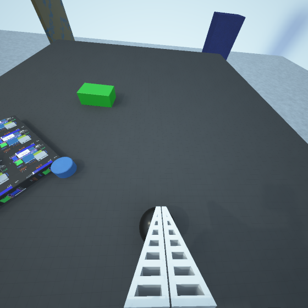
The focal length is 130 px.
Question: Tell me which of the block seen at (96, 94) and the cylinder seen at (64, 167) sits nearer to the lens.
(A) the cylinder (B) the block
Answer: A

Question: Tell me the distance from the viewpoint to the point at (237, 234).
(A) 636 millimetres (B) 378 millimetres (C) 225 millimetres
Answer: C

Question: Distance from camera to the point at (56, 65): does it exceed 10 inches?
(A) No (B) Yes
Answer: B

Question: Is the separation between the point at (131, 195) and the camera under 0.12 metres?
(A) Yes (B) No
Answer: B

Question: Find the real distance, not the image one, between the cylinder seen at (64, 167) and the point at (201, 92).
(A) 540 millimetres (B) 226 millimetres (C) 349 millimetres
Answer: A

